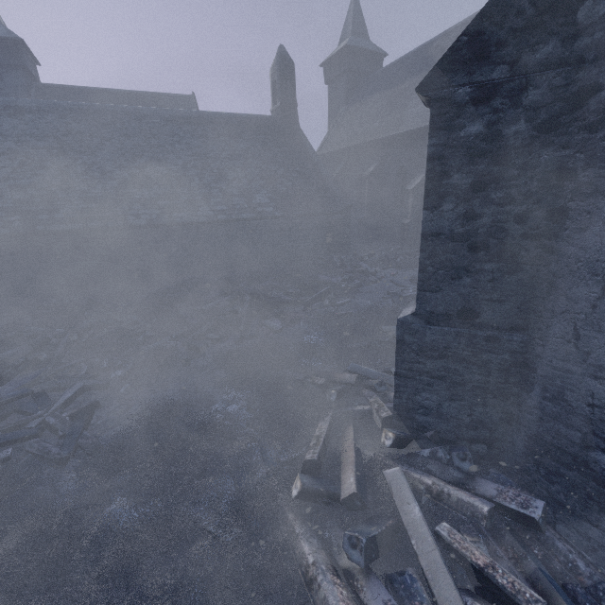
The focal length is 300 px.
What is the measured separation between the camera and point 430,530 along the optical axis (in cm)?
319

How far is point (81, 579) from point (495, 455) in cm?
487

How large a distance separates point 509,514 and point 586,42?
455cm

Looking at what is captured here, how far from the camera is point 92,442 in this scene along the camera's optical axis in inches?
184

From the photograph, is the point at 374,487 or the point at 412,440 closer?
the point at 374,487

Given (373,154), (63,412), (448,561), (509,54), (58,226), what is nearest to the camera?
(509,54)

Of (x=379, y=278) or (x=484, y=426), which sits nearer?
(x=484, y=426)

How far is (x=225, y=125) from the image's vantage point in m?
19.1

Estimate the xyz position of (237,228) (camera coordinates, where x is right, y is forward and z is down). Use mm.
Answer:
(-3382, 15797, -3875)

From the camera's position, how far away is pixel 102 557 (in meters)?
3.18

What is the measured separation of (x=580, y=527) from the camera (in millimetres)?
3143

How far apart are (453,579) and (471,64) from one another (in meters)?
4.79

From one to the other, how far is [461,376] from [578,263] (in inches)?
66.6

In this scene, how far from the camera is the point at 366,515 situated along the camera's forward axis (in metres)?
3.42

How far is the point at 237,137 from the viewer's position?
1872cm

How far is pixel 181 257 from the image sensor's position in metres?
15.0

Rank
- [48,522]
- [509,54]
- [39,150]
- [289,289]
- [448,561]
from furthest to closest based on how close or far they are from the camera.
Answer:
[39,150], [289,289], [48,522], [448,561], [509,54]

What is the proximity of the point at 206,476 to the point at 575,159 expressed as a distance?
215 inches

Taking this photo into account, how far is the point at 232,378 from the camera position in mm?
6645

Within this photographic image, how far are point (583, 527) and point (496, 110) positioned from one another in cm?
427

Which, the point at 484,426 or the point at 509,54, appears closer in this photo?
the point at 509,54

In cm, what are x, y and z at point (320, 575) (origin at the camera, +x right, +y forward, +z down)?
(17, 277, 250)

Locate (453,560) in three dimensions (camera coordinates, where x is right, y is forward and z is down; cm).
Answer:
(157, 315, 268)
